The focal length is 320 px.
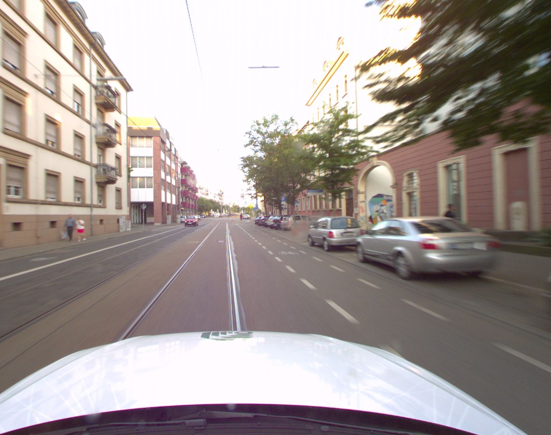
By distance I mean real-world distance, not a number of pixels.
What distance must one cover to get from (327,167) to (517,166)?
24.0ft

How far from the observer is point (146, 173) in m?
49.3

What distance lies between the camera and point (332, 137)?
1789 centimetres

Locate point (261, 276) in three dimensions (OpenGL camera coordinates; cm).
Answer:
(-40, -142, -783)

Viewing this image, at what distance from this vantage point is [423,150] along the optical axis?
18717mm

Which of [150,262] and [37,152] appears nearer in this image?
[150,262]

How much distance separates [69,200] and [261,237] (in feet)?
42.7

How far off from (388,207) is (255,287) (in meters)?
23.2

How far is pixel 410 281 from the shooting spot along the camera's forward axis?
25.1 feet

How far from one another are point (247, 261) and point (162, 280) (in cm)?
365

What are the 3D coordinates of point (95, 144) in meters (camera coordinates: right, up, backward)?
(-14.50, 5.79, -23.27)

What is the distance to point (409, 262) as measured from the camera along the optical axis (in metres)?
7.69

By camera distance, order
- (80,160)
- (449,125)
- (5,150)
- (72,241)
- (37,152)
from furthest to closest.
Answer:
(80,160), (72,241), (37,152), (5,150), (449,125)

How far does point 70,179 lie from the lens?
19.1 m

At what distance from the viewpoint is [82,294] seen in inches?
231

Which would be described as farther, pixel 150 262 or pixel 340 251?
pixel 340 251

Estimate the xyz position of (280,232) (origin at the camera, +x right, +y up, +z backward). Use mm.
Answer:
(216, -1270, -27123)

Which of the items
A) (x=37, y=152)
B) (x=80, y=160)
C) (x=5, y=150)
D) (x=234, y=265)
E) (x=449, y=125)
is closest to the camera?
(x=449, y=125)

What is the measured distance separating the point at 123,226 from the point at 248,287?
26.4m

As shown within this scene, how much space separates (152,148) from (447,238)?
1977 inches

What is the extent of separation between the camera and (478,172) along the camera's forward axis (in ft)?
49.7

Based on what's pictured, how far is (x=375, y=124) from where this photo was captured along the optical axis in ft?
28.7

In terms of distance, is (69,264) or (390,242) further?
(69,264)
